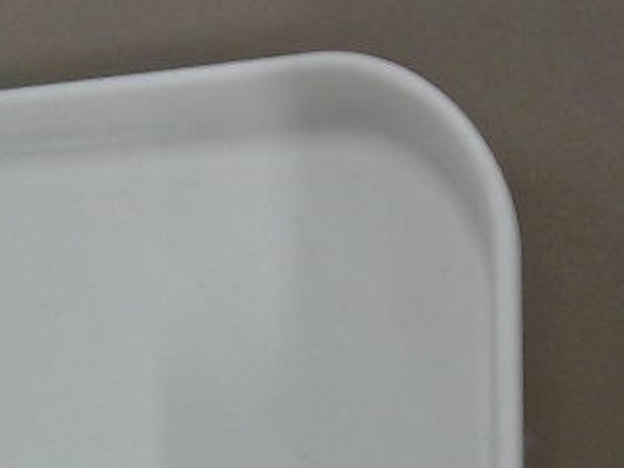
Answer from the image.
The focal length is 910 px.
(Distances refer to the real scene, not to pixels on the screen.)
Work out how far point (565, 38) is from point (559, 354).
About 5.6 cm.
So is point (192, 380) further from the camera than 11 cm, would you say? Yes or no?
Yes.
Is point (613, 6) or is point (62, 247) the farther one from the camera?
Point (62, 247).
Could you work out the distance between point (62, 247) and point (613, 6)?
About 12.1 cm.
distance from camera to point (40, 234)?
About 20.2 cm.
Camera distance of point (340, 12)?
About 17.8 cm.
